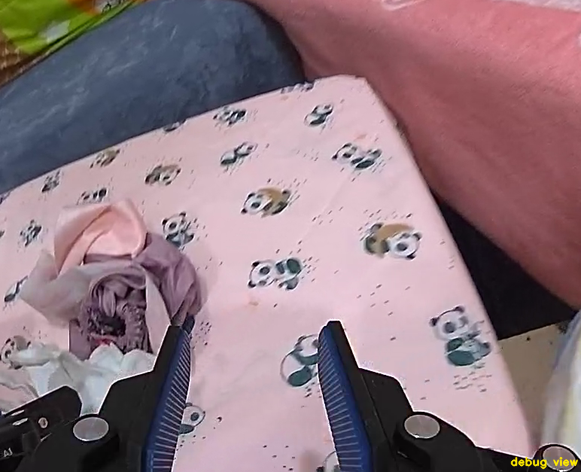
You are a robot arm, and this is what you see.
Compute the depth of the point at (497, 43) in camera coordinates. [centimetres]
33.2 cm from the camera.
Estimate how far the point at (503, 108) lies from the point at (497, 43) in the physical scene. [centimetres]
Approximately 5.5 cm.
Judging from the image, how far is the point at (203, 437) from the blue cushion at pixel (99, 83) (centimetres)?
My estimate is 59.0 cm.
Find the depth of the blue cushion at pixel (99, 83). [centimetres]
Maybe 64.5 cm.
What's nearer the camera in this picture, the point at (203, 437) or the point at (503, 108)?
Should be the point at (203, 437).
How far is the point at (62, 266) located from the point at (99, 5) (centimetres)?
Looks like 80.9 cm.
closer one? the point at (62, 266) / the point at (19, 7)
It looks like the point at (62, 266) is nearer.
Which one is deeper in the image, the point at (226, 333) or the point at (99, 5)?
I think the point at (99, 5).
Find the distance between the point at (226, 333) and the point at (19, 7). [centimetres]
I get 85.5 cm.
